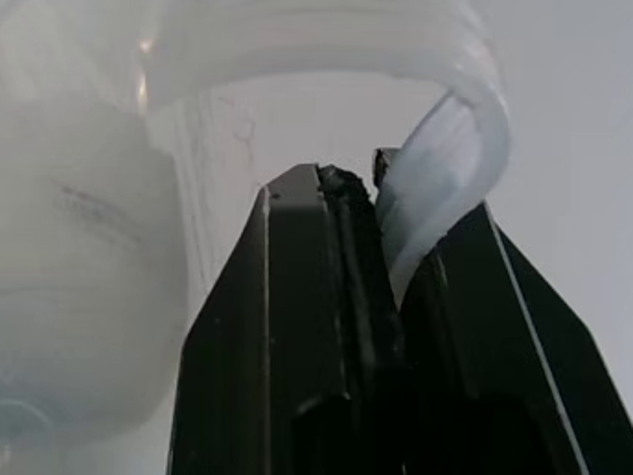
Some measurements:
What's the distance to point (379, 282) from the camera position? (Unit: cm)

6.8

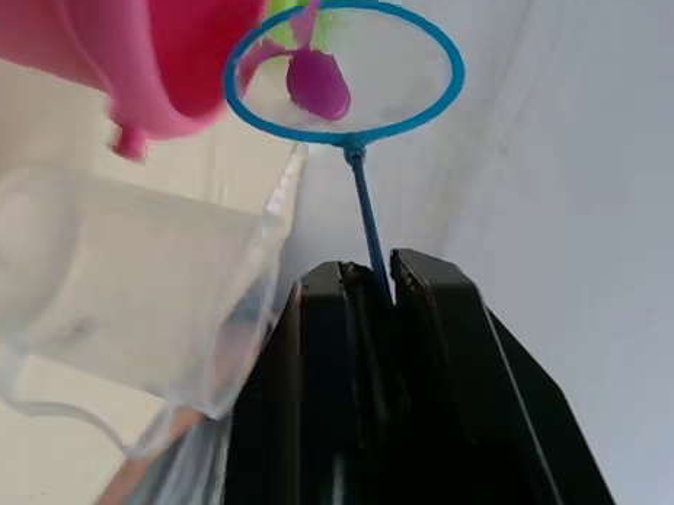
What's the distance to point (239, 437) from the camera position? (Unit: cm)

6.5

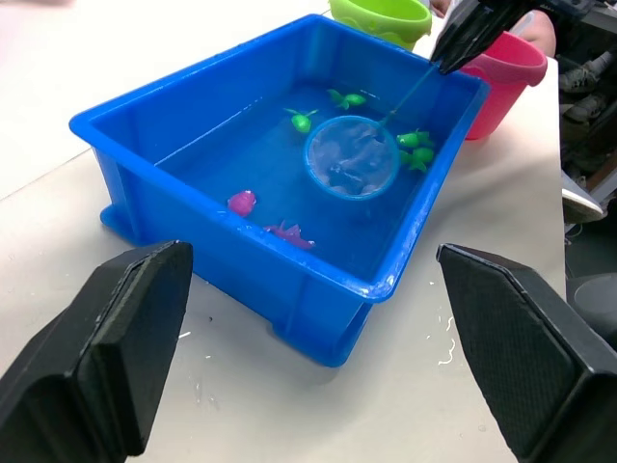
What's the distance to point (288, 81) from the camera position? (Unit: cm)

38.4

